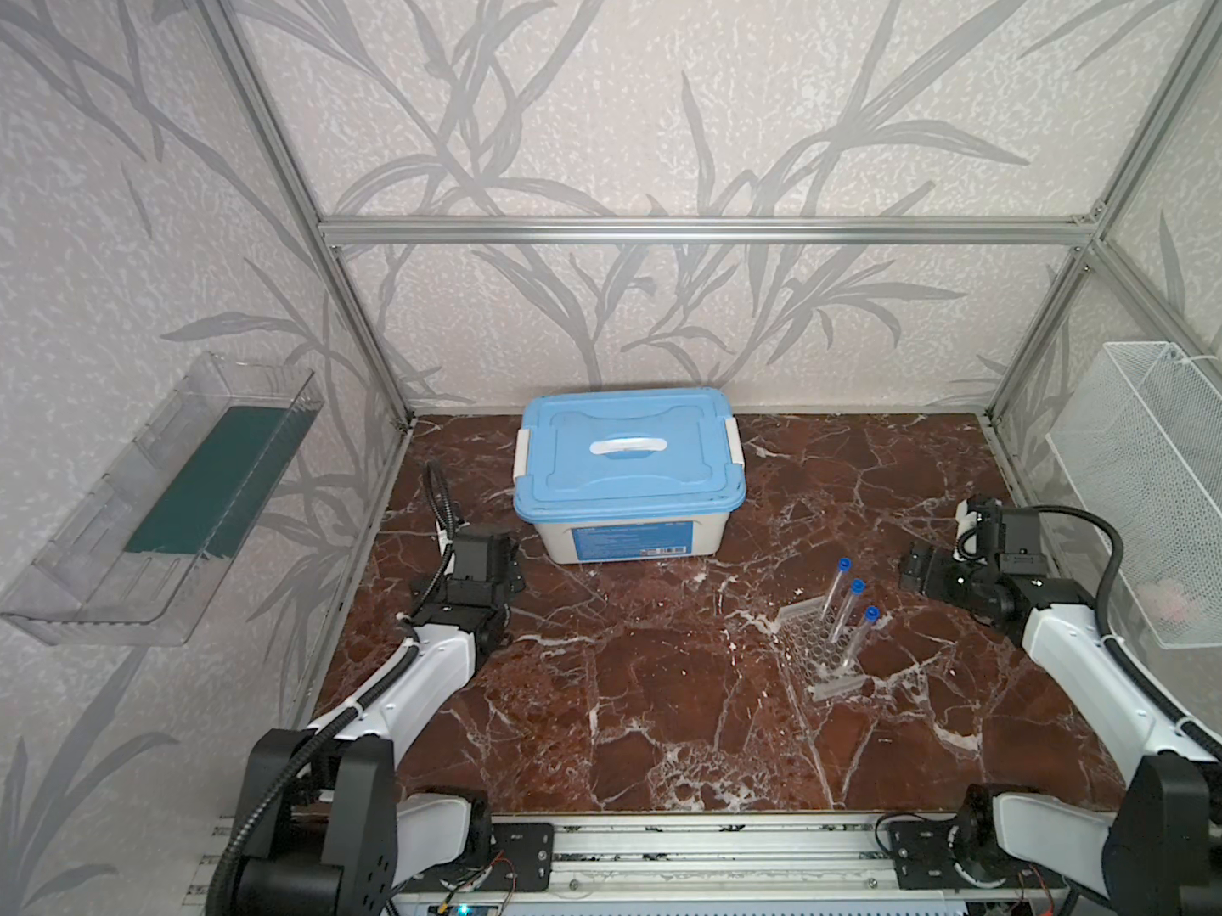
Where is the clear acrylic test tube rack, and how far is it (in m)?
(832, 669), 0.901 m
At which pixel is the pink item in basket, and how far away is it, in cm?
(1167, 598), 74.4 cm
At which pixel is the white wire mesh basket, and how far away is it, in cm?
(1207, 511), 64.7 cm
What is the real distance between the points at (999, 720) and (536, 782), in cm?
63.7
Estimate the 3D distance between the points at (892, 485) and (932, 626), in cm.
26.7
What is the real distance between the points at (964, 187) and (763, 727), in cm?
84.6
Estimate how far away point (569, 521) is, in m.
0.88
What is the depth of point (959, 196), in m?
0.96
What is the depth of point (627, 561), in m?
1.01
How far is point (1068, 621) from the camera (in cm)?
56.7
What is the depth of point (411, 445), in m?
1.19
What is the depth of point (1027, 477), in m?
1.20
